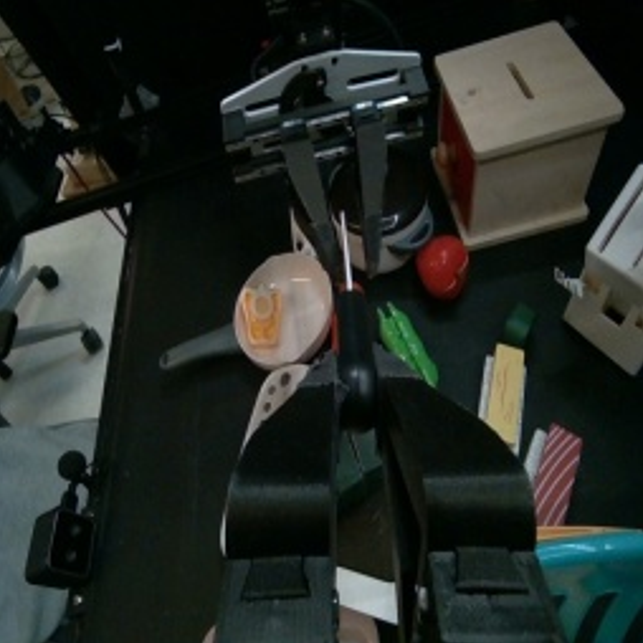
The camera is separated from pixel x=140, y=135 by 73.8 centimeters.
The camera's distance to pixel x=292, y=122 comes out to 27.6 centimeters.
For pixel x=89, y=51 versus pixel x=340, y=396, the deeper object is pixel x=89, y=51.
Comparing how far pixel x=49, y=474 and pixel x=244, y=117 are from the camera, the nearer is pixel x=244, y=117.
Along the camera's viewing axis, pixel x=305, y=72 is 27.3 centimeters out.
